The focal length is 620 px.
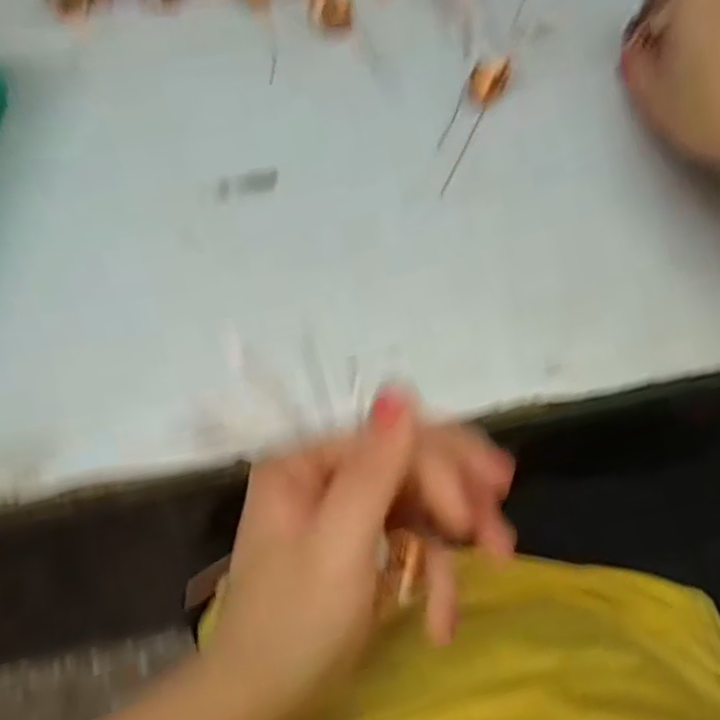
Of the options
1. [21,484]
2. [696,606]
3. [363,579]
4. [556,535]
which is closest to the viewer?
[363,579]

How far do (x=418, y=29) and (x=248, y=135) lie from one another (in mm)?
122

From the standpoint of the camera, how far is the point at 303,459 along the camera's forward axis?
20.9cm

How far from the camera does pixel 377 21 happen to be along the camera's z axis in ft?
1.225

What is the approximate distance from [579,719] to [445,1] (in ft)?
1.289

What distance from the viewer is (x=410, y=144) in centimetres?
35.6

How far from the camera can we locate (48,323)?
317 mm

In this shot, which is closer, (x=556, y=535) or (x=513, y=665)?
(x=513, y=665)

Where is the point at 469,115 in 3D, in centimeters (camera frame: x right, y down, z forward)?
(6.2, -13.6, 34.5)

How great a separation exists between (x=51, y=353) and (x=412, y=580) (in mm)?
213

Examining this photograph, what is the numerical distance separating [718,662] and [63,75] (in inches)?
21.26

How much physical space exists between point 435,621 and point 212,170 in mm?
258

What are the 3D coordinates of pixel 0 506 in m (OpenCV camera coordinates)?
(-0.163, 0.067, 0.290)

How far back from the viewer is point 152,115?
0.348m

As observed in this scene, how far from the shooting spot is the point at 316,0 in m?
0.362

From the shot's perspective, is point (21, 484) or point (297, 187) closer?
point (21, 484)

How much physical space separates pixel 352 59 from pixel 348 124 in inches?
1.63

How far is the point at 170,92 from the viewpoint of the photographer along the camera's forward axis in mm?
356

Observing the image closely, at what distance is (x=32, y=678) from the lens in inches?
36.38

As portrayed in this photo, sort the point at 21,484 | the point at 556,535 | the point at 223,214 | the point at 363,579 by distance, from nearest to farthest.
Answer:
the point at 363,579
the point at 21,484
the point at 223,214
the point at 556,535

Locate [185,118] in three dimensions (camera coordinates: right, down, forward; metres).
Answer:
(-0.096, -0.134, 0.352)

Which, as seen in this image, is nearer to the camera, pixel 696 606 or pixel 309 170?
pixel 309 170

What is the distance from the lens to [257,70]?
36.4 cm
